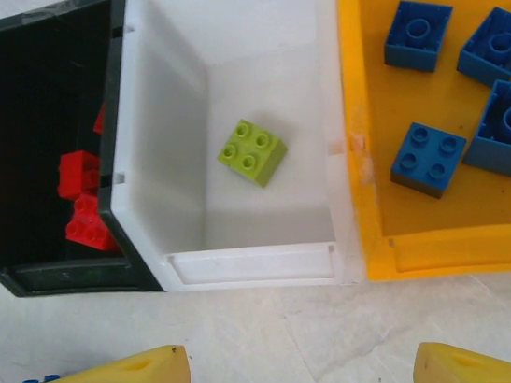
Robot self-check: advance 100 millimeters in gripper direction; still short of the orange-yellow bin at (499, 233)? (Y/N)
N
Relative to my fingertips, how far to the side is the lime green lego (mm)?
28 millimeters to the left
To aim at the white bin at (208, 64), where should the TCP go, across and up or down (mm)?
67 millimeters to the left, 59 millimeters up
pointing line of jaws within 50 millimeters of the orange-yellow bin at (499, 233)
(Y/N)
N
